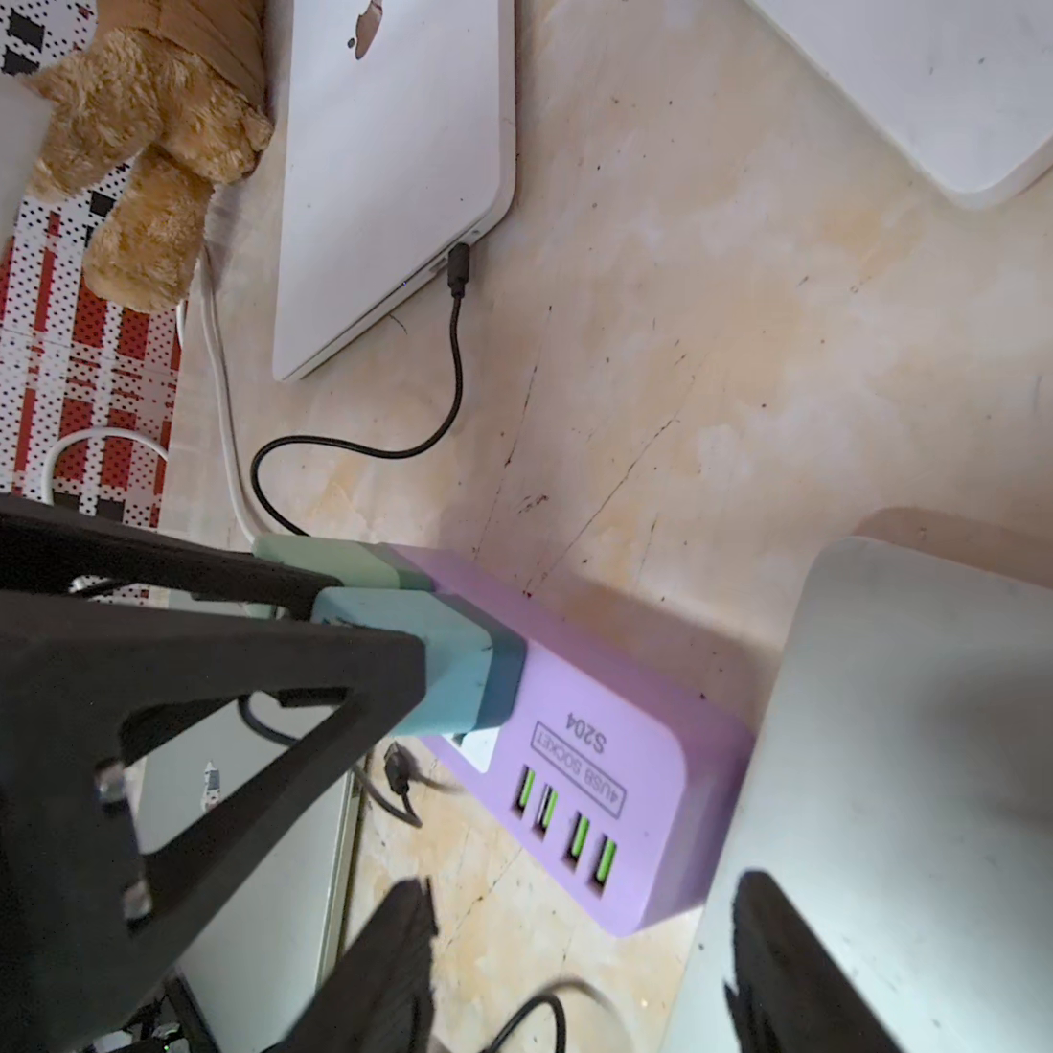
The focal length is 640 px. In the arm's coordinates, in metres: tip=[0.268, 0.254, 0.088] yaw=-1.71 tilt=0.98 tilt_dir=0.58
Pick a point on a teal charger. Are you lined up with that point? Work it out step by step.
Teal charger: pixel (435, 648)
Spot straight below the gripper: (791, 863)
Offset right in the picture ≈ -0.067 m
Offset up in the picture ≈ 0.044 m
Picture right, in the arm's axes = (cos(yaw), sin(yaw)) = (cos(-1.71), sin(-1.71)) = (-0.139, -0.990)
Picture up, in the arm's axes = (-sin(yaw), cos(yaw)) = (0.990, -0.139)
Move = offset right × picture right + offset up × picture up = -0.067 × (-0.139, -0.990) + 0.044 × (0.990, -0.139) = (0.053, 0.060) m
Target = tip + move = (0.268, 0.254) + (0.053, 0.060) = (0.321, 0.314) m
Distance to move = √(0.053² + 0.060²) = 0.080 m
Lined up (within 0.02 m)? 0.080 ≥ 0.02, so no
